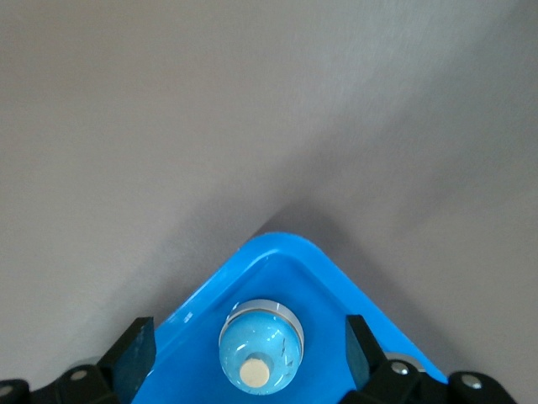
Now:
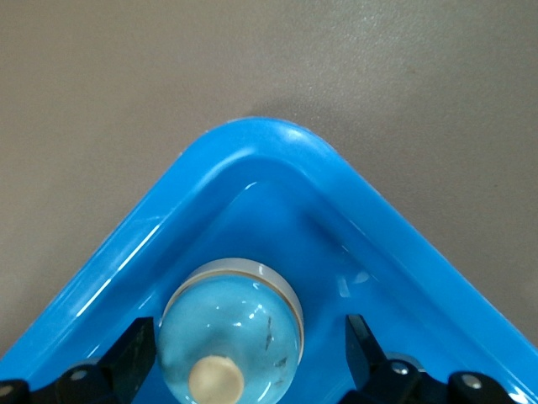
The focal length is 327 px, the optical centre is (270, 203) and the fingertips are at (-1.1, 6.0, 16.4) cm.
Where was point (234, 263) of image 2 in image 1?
[263, 304]
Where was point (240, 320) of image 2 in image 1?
[267, 338]
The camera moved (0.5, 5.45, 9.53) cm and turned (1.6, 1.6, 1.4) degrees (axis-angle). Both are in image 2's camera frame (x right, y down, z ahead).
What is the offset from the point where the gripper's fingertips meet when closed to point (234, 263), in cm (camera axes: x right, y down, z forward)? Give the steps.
Match in image 1: (263, 304)
Lens distortion: small
Without the rotation = (263, 304) rotated by (-1.6, -1.6, -1.4) degrees = (256, 314)
Parallax in y = 314 - 263 = 51 px
Pixels from centre = 314 - 203 = 111 px
Depth = (focal length * move down - pixels from centre * move ahead) / parallax = (327 * 5.45 - 111 * 9.53) / 51 = (1782.15 - 1057.83) / 51 = 724.32 / 51 = 14.2 cm
Right of the camera = (x - centre x) * depth / focal length = (234 - 270) * 14.2 / 327 = -1.6 cm
Down from the camera = (y - centre y) * depth / focal length = (263 - 203) * 14.2 / 327 = 2.6 cm
From the fingertips = (right, down, depth) - fingertips = (-1.6, 2.6, 14.2) - (-1.1, 6.0, 16.4) = (-0.5, -3.4, -2.2) cm
Would closing now pinch that exact spot? no
